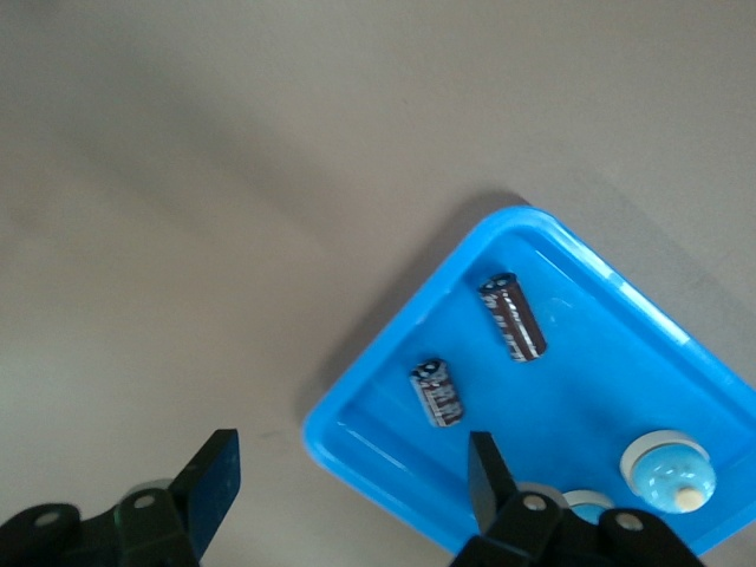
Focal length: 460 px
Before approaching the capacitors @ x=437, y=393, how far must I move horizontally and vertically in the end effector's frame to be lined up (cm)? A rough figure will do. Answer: Move the gripper 5 centimeters right and 3 centimeters down.
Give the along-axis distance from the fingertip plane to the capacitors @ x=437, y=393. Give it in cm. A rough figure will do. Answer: Around 18 centimeters forward.
